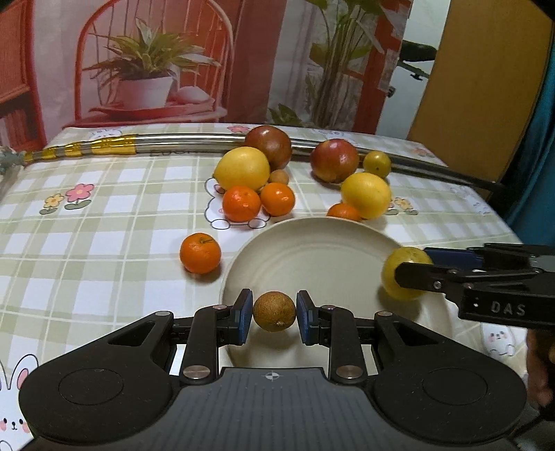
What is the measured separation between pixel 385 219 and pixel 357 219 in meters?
0.07

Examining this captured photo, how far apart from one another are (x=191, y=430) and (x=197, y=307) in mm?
147

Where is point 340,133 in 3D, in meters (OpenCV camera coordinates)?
(0.146, -0.212, 0.517)

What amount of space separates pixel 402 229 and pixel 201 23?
0.58 m

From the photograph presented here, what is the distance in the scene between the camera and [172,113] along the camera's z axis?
565 millimetres

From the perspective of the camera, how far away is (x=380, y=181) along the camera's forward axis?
10.49 inches

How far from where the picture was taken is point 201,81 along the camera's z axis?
1.739 feet

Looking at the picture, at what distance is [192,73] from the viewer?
50.8cm

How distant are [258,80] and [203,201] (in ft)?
1.50

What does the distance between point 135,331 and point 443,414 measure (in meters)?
0.10

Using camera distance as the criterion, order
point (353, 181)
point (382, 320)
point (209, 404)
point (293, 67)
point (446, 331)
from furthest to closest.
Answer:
point (293, 67) > point (353, 181) > point (446, 331) > point (382, 320) > point (209, 404)

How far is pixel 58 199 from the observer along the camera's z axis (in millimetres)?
232

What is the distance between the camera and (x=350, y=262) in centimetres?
22.6

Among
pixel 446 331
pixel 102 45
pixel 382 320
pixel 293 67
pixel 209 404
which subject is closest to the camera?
pixel 209 404

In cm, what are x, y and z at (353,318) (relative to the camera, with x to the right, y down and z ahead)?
(3.0, 3.3, 9.0)

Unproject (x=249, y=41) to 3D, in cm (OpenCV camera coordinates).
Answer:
(-5.5, -44.9, 48.7)

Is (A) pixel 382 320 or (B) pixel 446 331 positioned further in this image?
(B) pixel 446 331

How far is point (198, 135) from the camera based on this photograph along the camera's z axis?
1.095 feet

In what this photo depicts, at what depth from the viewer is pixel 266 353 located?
15.4 centimetres

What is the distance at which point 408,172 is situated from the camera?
0.41 metres

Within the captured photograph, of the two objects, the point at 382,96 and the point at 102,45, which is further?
the point at 382,96

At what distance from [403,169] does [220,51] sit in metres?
0.48

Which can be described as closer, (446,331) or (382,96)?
(446,331)
